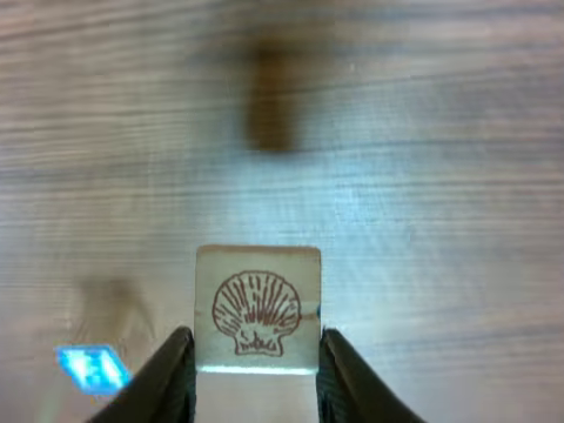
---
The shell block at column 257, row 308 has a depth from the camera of 89mm.
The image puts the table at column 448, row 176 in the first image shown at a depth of 142mm.
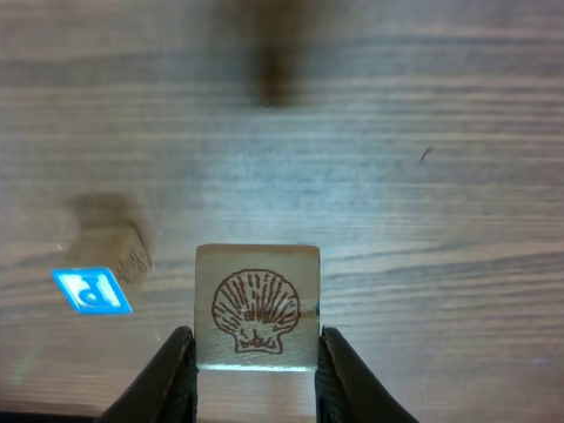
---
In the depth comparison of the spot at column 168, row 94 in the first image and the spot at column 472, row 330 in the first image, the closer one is the spot at column 168, row 94 in the first image.
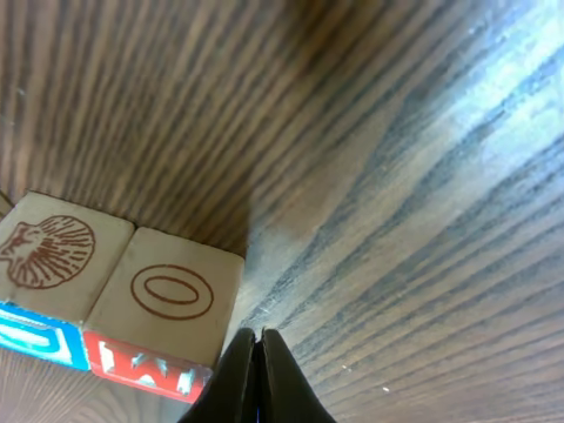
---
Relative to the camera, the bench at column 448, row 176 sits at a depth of 75mm.
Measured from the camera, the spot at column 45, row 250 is 84mm away.
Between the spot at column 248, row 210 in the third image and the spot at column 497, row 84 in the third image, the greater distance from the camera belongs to the spot at column 248, row 210 in the third image.
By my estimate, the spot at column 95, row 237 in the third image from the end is 169mm from the camera.
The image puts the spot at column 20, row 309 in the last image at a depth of 75mm.
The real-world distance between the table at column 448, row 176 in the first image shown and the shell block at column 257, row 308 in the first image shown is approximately 92mm.
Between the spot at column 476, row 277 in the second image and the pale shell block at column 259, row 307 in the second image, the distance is 148mm.
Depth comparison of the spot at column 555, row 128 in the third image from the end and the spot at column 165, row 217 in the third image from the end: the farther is the spot at column 165, row 217 in the third image from the end.
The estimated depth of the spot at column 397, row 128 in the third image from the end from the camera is 133mm.
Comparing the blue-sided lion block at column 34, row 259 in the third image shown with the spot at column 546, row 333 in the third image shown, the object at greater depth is the spot at column 546, row 333 in the third image shown.
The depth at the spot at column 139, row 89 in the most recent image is 71mm.
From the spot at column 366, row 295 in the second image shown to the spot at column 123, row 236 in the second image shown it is 129mm.
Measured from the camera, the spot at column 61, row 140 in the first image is 141mm away.
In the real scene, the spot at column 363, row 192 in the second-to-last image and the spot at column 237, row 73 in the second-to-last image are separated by 73mm, point to point.
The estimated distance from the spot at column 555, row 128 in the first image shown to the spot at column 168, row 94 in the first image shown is 129mm.
